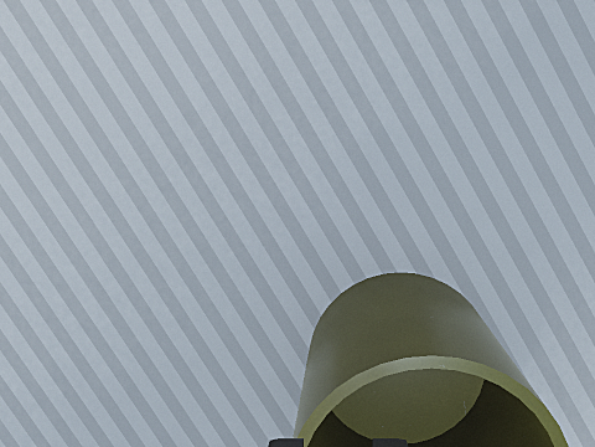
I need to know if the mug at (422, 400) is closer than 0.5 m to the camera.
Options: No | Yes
Yes
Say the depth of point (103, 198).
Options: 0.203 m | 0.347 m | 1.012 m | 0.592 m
0.203 m
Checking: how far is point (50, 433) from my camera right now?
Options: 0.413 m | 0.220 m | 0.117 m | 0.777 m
0.220 m
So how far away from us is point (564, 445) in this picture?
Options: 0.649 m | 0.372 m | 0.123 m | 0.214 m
0.123 m
